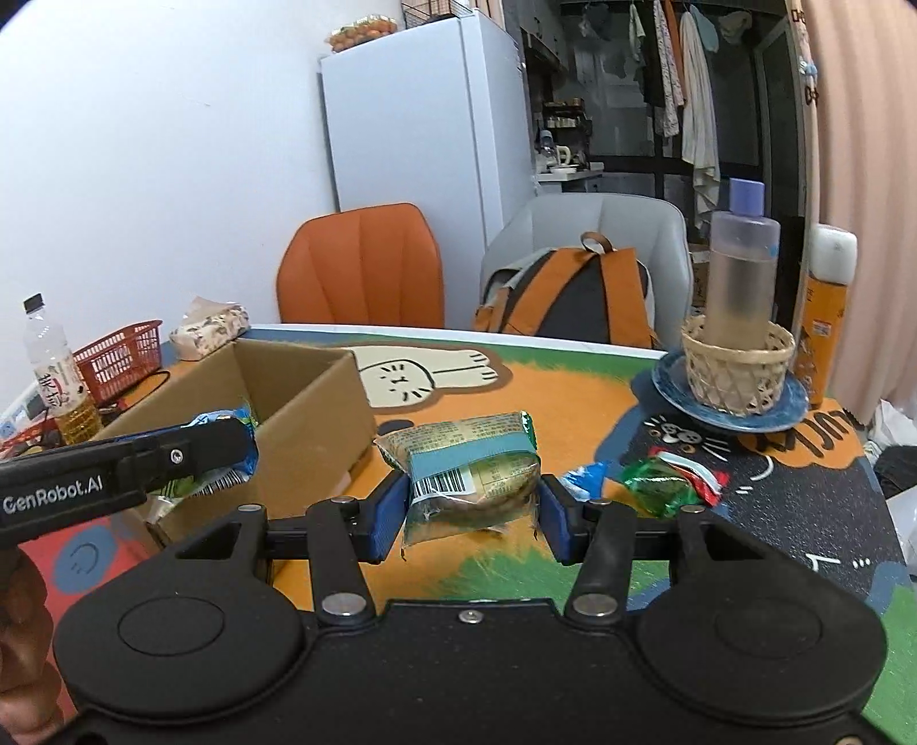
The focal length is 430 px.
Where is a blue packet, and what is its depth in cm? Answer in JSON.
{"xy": [585, 476], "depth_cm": 27.5}
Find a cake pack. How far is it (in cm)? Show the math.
Position in the image: (470, 465)
Opposite edges: (409, 487), (538, 456)
Apparent span = √((538 − 409)² + (487 − 456)²) = 133 px
True span ≈ 4.3 cm
Distance = focal length × true span ÷ apparent span = 430 × 4.3 ÷ 133 = 13.9 cm
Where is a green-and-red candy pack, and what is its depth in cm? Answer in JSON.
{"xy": [668, 479], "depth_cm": 26.0}
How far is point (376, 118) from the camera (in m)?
1.069
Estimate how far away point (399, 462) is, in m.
0.143
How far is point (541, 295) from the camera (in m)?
0.785
